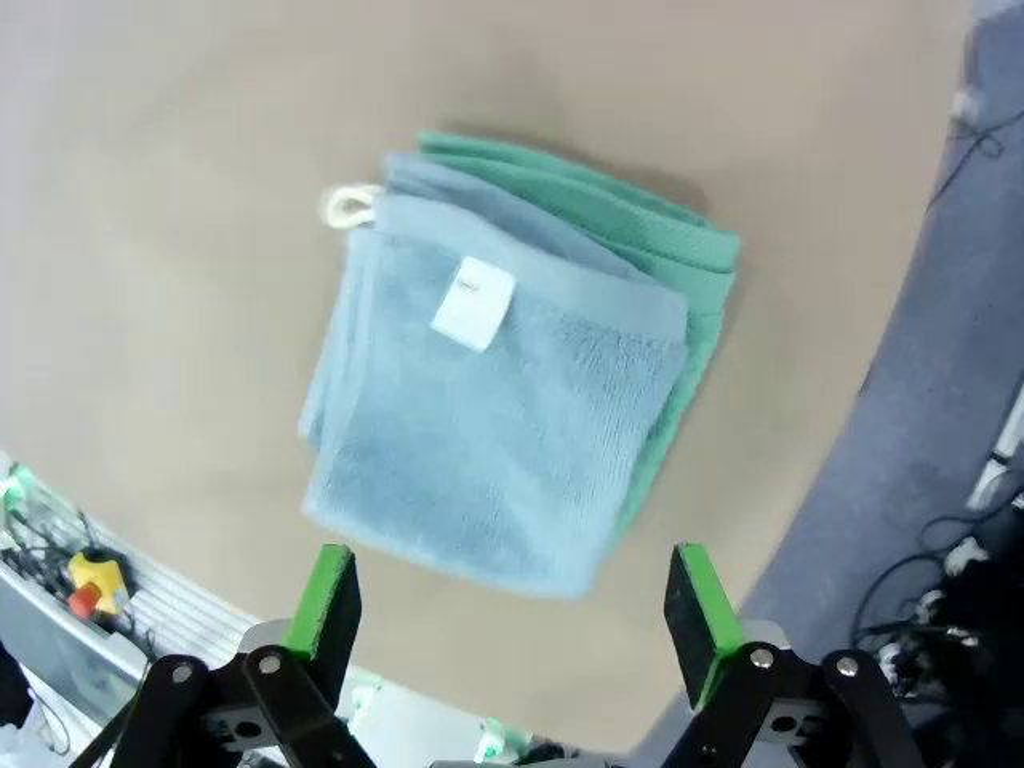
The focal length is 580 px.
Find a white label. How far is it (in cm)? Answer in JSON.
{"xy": [474, 303], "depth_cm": 24.9}
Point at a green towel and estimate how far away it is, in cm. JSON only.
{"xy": [679, 256], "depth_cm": 23.9}
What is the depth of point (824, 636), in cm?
133.0
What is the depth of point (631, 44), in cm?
23.9
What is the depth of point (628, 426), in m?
0.250
